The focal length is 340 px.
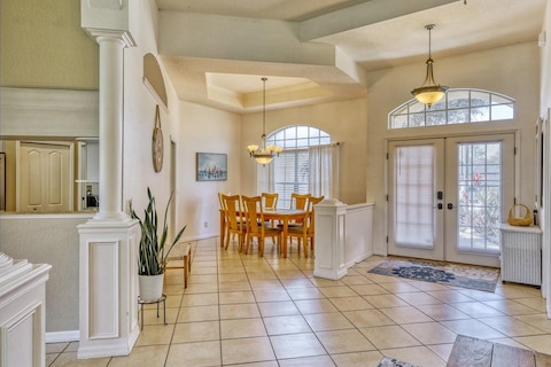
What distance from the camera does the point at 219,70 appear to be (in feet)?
15.4

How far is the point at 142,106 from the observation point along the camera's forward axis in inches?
135

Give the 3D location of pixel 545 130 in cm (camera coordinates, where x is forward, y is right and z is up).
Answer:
(346, 279, 55)

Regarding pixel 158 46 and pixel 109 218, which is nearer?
pixel 109 218

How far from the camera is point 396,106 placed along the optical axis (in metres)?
5.36

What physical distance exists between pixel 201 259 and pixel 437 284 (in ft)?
11.0

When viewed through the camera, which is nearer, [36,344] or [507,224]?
[36,344]

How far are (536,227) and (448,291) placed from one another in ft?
4.61

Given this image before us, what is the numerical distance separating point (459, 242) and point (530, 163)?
1419 mm

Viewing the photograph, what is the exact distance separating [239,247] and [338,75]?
333 cm

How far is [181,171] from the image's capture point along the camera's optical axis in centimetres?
664

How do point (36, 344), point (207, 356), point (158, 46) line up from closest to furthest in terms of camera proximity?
1. point (36, 344)
2. point (207, 356)
3. point (158, 46)

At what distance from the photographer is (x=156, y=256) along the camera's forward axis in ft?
9.60

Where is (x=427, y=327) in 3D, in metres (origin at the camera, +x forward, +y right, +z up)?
(2.90, 1.31, -1.24)

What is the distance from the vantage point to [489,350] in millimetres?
1400

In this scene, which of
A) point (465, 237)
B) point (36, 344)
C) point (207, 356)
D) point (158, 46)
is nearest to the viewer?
point (36, 344)

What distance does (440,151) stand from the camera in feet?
16.6

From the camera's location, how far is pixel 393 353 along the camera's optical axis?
2448mm

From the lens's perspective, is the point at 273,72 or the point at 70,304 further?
the point at 273,72

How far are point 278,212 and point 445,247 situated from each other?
2.63m

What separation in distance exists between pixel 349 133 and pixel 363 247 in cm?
249

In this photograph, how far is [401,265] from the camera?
16.1 ft

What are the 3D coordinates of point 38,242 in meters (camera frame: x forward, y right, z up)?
(2.61, -1.85, -0.46)
